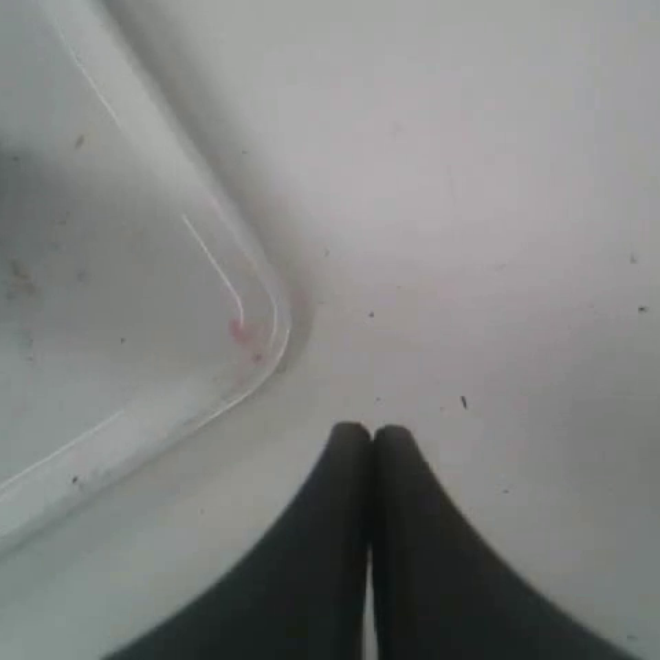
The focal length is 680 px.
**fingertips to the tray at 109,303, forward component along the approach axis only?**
4.9 inches

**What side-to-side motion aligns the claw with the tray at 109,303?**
left: 3.6 inches

